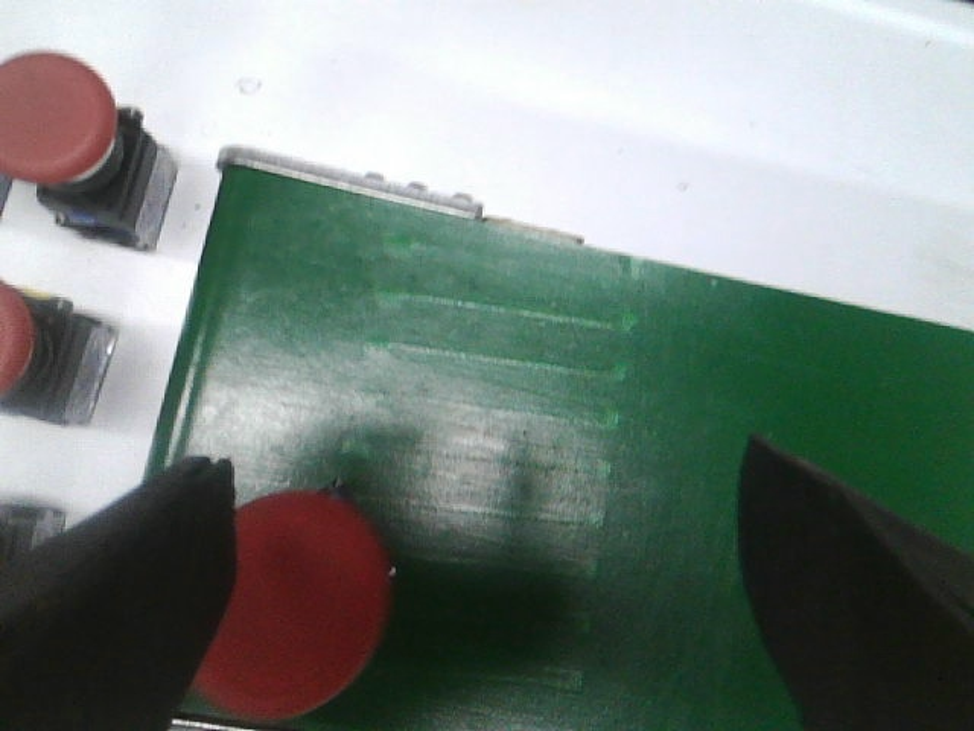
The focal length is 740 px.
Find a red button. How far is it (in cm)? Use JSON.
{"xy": [58, 118], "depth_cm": 21.0}
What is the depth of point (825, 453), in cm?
23.3
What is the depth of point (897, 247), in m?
0.325
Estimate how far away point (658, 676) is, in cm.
21.6
